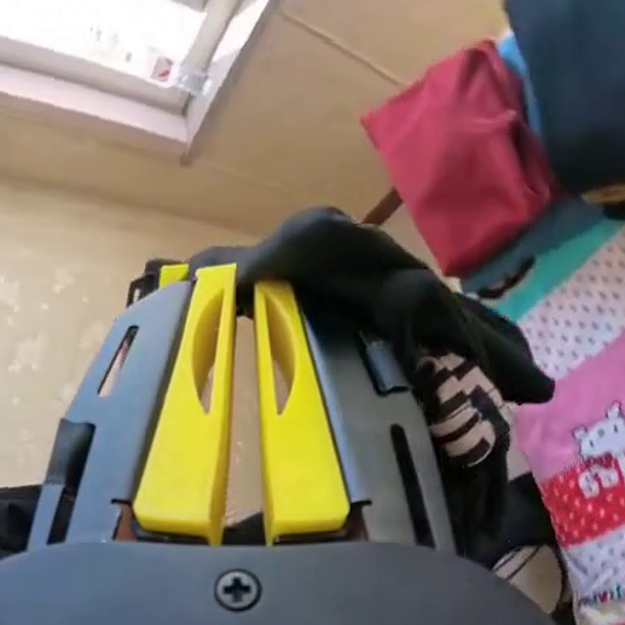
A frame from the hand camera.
Operator: closest to cam between the point at 555,130 and the point at 486,581?
Robot: the point at 486,581
Operator: What is the distance between the camera and the point at 528,57? (in centimetres)
Robot: 36cm
Operator: Say the depth of the point at 547,131. (in centimetres)
Robot: 37cm
Operator: How far into the scene is the point at 405,575, counting from the camera? (in centimetres)
Robot: 5cm
Operator: Depth to the point at 568,207, please. (in centimetres)
Robot: 41cm
Operator: The point at 256,229 — depth? (in centimetres)
Robot: 125cm
Operator: how far apart the point at 256,229 and the point at 568,207
(in centimetres)
Robot: 98cm
